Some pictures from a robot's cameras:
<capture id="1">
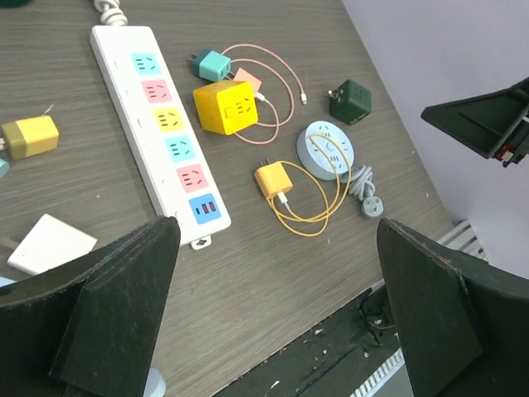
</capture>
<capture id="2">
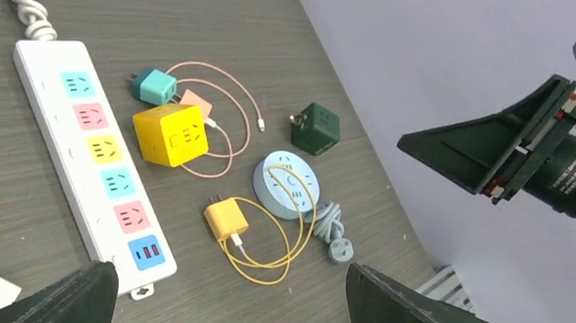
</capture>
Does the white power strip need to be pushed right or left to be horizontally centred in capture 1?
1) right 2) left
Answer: 1
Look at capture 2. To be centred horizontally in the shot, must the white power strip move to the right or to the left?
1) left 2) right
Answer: 2
